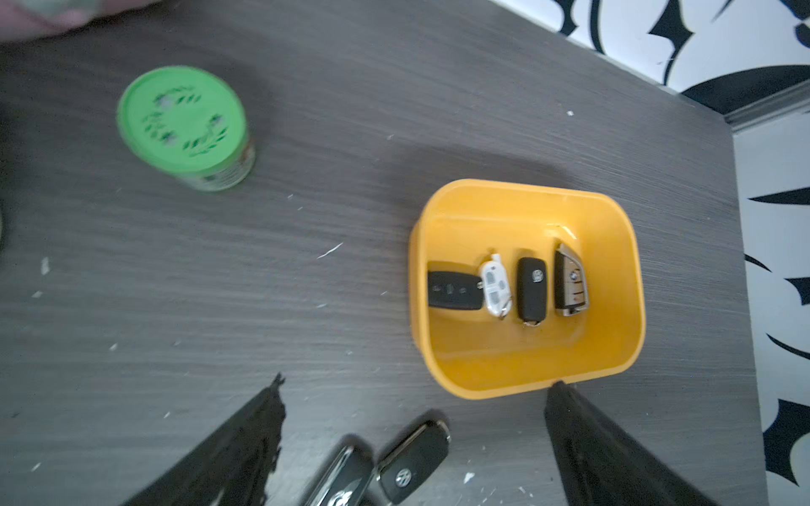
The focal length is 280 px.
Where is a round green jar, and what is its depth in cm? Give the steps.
Position in the image: (184, 126)
Opposite edges: (164, 172), (217, 77)
Size in pixels = sqrt((217 - 164)^2 + (172 - 77)^2) = 109 px
Real size ≈ 6.9 cm
Depth = focal length * real size / size in pixels = 280 * 6.9 / 109 = 17.7 cm
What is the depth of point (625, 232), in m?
0.29
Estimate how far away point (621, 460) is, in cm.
6.6
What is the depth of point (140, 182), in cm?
21.6
